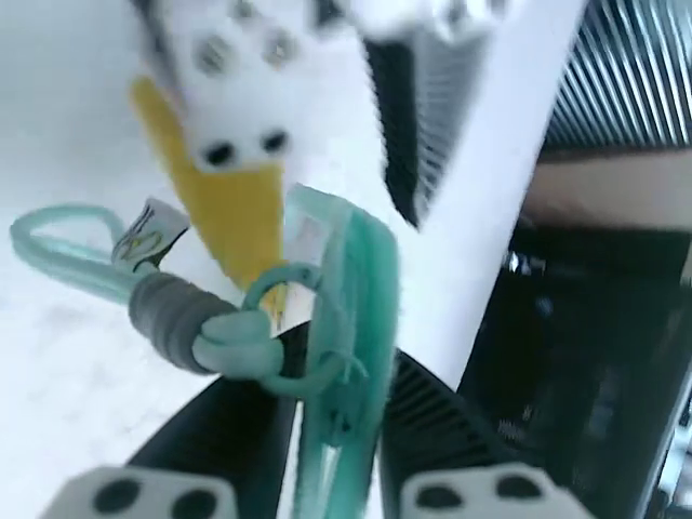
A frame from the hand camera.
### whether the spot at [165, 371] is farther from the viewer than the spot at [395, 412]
Yes.

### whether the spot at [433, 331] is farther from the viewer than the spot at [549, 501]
Yes.

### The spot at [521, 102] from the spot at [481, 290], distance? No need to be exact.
207 mm.

